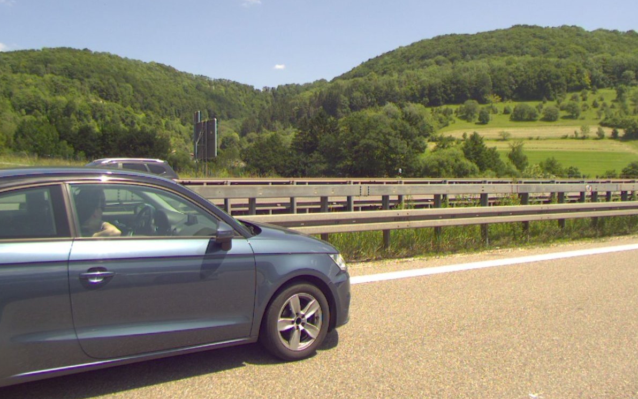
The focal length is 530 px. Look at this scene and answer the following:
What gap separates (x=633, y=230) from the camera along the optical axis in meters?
13.8

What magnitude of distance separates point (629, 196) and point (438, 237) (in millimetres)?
9085

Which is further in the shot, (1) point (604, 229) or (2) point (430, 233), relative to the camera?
(1) point (604, 229)

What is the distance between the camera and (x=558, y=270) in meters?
7.89

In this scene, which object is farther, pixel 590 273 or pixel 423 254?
pixel 423 254

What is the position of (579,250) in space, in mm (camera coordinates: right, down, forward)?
(4390, 804, 9707)

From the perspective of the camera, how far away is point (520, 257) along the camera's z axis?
8.76m

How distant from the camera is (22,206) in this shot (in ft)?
12.8

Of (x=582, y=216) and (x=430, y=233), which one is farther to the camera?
(x=582, y=216)

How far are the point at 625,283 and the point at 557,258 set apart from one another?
1.70m

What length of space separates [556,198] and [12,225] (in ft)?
38.2

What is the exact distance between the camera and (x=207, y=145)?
92.5 ft

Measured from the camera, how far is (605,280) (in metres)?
7.30

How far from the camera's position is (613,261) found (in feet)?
28.9

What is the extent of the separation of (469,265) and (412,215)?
1622 mm

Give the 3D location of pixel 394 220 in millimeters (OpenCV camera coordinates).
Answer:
(1219, 311, 8992)

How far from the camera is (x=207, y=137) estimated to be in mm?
28049

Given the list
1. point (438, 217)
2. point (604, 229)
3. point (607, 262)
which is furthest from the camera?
point (604, 229)

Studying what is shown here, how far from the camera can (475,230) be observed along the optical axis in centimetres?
1101

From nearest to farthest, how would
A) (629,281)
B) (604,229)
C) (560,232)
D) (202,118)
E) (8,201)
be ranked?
(8,201)
(629,281)
(560,232)
(604,229)
(202,118)

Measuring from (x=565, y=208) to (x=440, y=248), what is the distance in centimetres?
376

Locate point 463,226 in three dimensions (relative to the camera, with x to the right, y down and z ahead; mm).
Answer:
(2829, 484, 10997)

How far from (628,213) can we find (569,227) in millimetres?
3003
